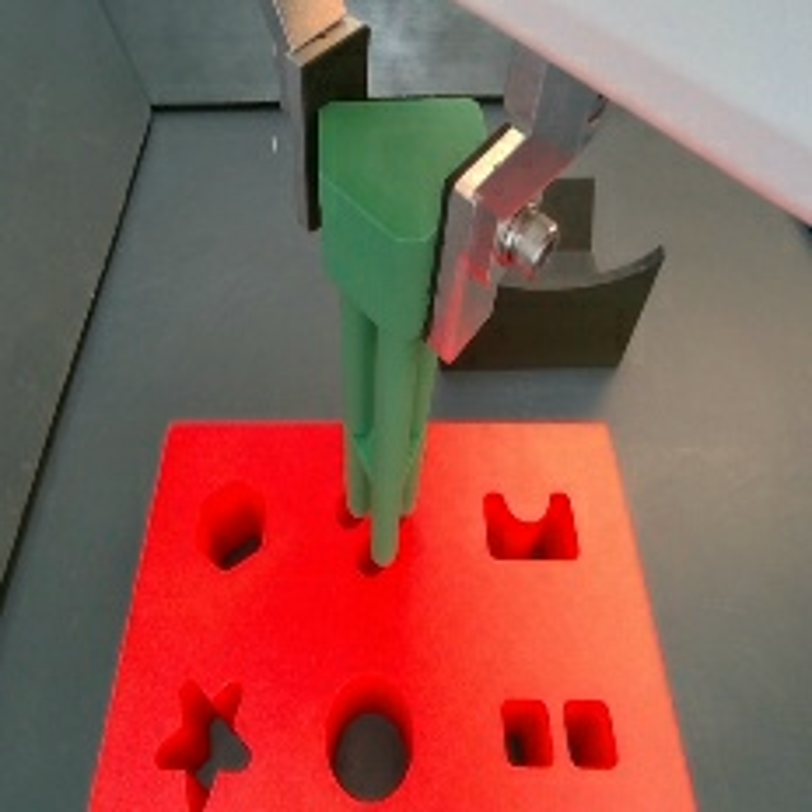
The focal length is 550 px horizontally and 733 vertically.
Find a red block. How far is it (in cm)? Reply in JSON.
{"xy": [512, 649], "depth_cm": 23.0}
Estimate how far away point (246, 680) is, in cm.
22.7
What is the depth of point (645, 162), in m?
0.46
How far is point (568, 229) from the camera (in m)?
0.40
